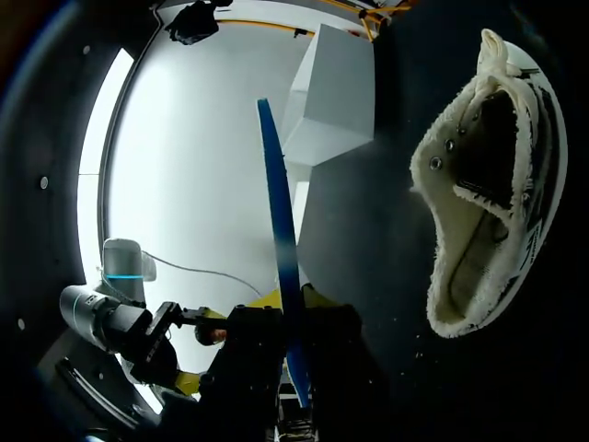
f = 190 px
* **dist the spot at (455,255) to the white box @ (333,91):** 13 in
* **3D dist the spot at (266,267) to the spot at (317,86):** 61 in
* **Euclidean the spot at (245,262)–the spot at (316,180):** 47 in
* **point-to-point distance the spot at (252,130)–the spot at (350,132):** 52 in
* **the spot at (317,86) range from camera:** 12 in
